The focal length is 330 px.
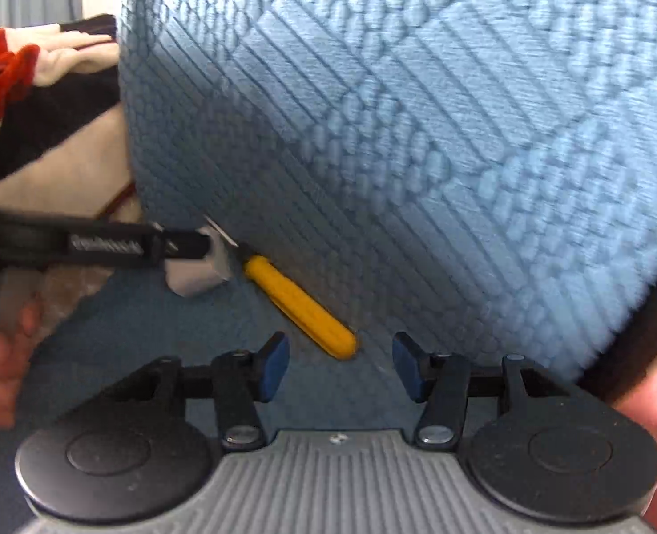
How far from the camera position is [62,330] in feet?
0.688

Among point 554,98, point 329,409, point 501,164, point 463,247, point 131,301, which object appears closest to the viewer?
point 554,98

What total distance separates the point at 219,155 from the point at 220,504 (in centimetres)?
19.1

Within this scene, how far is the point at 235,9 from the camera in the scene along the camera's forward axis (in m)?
0.126

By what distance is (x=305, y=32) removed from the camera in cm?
11.9

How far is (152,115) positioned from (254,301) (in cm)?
15.9

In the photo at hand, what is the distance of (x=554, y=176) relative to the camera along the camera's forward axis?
99mm

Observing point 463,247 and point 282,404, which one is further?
point 282,404

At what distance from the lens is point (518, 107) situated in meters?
0.095

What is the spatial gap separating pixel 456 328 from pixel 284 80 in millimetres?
153

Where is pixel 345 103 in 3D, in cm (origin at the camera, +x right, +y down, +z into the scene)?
(0.7, -7.1, 13.2)

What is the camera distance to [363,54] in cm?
11.4

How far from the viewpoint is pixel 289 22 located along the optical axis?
0.119 m

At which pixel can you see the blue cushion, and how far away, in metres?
(424, 141), 0.123 metres

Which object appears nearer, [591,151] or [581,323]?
[591,151]

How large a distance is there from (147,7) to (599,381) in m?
0.350

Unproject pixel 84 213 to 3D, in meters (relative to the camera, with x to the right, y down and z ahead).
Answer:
(-0.191, -0.041, 0.204)

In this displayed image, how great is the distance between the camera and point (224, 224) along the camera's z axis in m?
0.227
